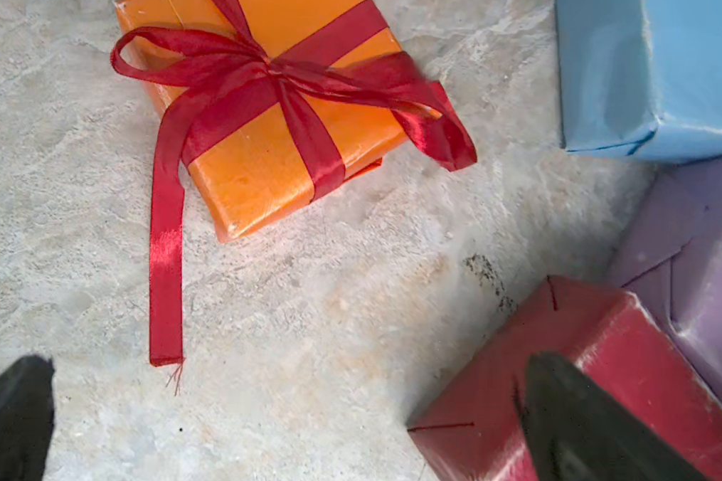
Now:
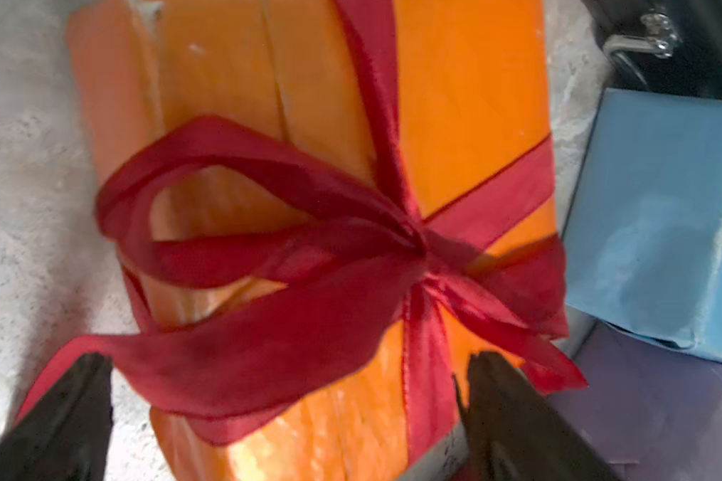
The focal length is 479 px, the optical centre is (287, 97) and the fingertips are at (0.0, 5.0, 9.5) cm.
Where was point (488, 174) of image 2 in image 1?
[320, 26]
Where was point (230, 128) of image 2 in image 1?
[147, 27]
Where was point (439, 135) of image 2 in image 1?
[275, 14]
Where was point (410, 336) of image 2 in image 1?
[284, 109]
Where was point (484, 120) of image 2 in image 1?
[307, 3]
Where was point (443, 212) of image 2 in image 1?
[290, 47]
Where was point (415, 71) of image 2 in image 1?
out of view
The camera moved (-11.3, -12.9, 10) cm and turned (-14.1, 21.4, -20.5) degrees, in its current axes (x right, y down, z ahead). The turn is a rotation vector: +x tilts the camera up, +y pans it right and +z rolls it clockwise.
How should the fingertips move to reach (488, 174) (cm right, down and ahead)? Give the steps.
In image 1: (320, 26)
Lens distortion: small
Corrected for the turn = (320, 26) rotated by (14.1, -21.4, 20.5) degrees = (184, -121)
Parallax in x = 184 - 488 = -304 px
Pixels from centre = 184 - 287 = -103 px
Depth = (focal length × move right - pixels from centre × move ahead) / parallax = (479 × (-11.3) - (-103) × 10) / (-304) = (-5412.7 - (-1030)) / (-304) = -4382.7 / (-304) = 14.4 cm
Right of the camera = (x - centre x) × depth / focal length = (488 - 287) × 14.4 / 479 = 6.0 cm
Down from the camera = (y - centre y) × depth / focal length = (174 - 97) × 14.4 / 479 = 2.3 cm
Offset = (right, down, depth) - fingertips = (6.0, 2.3, 14.4) - (0.0, 5.0, 9.5) = (6.0, -2.7, 4.9) cm
Between the fingers? no
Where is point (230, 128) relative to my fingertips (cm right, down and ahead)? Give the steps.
In image 1: (147, 27)
Lens distortion: small
Corrected for the turn = (147, 27) rotated by (14.1, -21.4, 20.5) degrees = (-33, -228)
Parallax in y = -228 - 128 = -356 px
Pixels from centre = -228 - 97 = -325 px
Depth = (focal length × move down - pixels from centre × move ahead) / parallax = (479 × (-12.9) - (-325) × 10) / (-356) = (-6179.1 - (-3250)) / (-356) = -2929.1 / (-356) = 8.2 cm
Right of the camera = (x - centre x) × depth / focal length = (230 - 287) × 8.2 / 479 = -1.0 cm
Down from the camera = (y - centre y) × depth / focal length = (128 - 97) × 8.2 / 479 = 0.5 cm
Offset = (right, down, depth) - fingertips = (-1.0, 0.5, 8.2) - (0.0, 5.0, 9.5) = (-1.0, -4.5, -1.3) cm
Between the fingers? no
